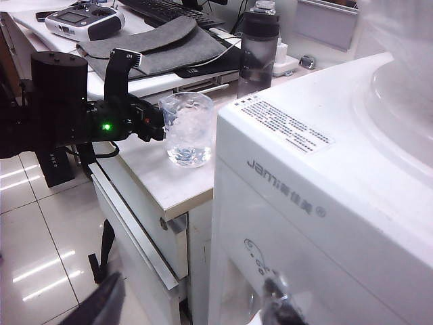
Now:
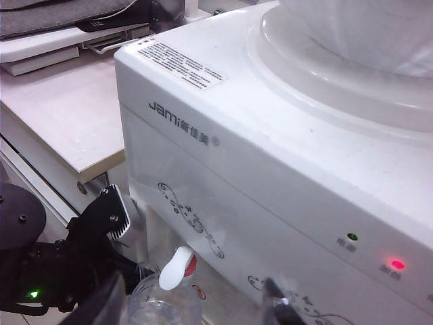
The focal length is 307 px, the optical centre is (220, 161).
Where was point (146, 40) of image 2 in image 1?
[249, 98]
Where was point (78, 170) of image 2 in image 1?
[164, 209]
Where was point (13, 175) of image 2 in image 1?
[104, 201]
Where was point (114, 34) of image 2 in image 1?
[205, 80]
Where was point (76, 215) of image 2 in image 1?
[155, 250]
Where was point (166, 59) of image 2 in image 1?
[268, 119]
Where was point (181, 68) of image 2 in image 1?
[285, 128]
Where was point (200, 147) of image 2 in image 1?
[300, 214]
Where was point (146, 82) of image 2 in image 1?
[248, 140]
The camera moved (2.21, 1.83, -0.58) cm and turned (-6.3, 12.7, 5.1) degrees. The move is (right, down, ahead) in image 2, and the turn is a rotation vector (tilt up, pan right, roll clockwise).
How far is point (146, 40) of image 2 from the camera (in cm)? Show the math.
In image 1: (249, 98)
Lens distortion: small
With the camera's turn undone = (249, 98) rotated by (6.3, -12.7, -5.1) degrees = (173, 62)
Parallax in x = 173 − 146 = 27 px
Pixels from centre = 173 − 220 = -47 px
Depth = (focal length × move right − pixels from centre × move ahead) / parallax = (307 × 2.21 − (-47) × (-0.58)) / 27 = (678.47 − 27.26) / 27 = 651.21 / 27 = 24.1 cm
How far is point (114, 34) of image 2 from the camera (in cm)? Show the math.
In image 1: (205, 80)
Lens distortion: small
With the camera's turn undone = (205, 80) rotated by (6.3, -12.7, -5.1) degrees = (124, 43)
Parallax in x = 124 − 114 = 10 px
Pixels from centre = 124 − 220 = -96 px
Depth = (focal length × move right − pixels from centre × move ahead) / parallax = (307 × 2.21 − (-96) × (-0.58)) / 10 = (678.47 − 55.68) / 10 = 622.79 / 10 = 62.3 cm
